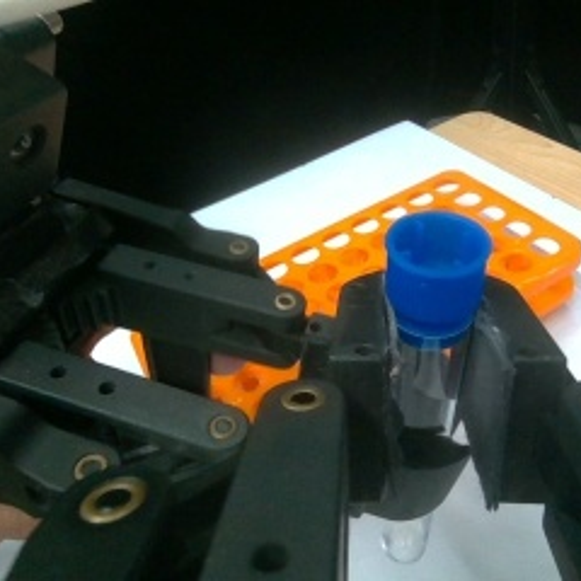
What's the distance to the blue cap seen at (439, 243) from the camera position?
Roughly 3 in from the viewpoint.

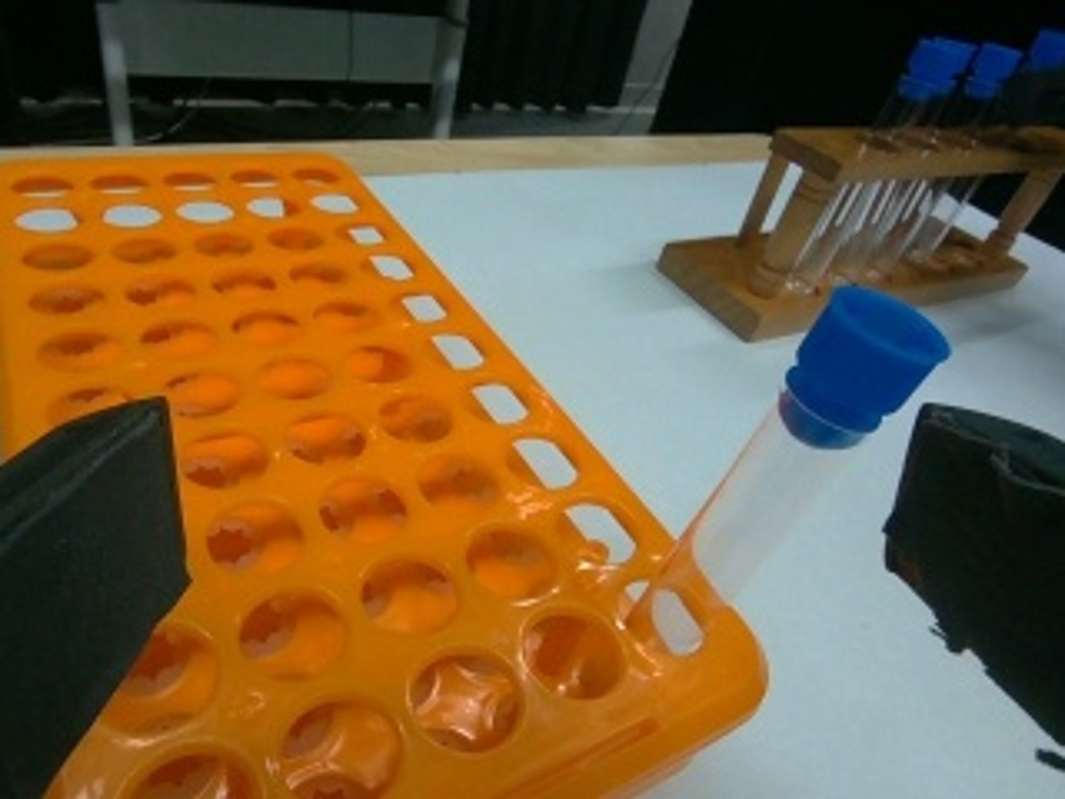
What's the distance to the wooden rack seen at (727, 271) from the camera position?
Roughly 14 in from the viewpoint.

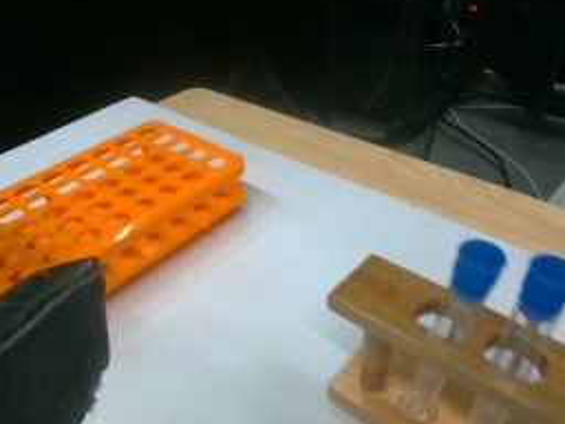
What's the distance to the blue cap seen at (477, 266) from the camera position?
Roughly 6 in from the viewpoint.

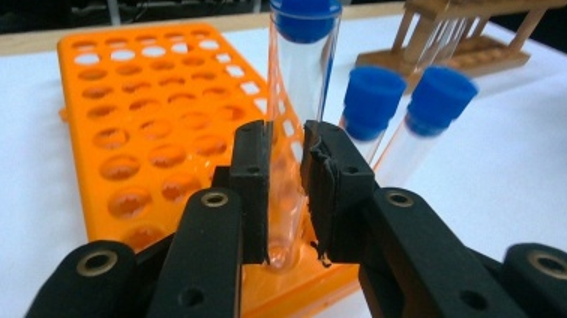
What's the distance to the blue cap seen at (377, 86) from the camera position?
Roughly 4 in from the viewpoint.

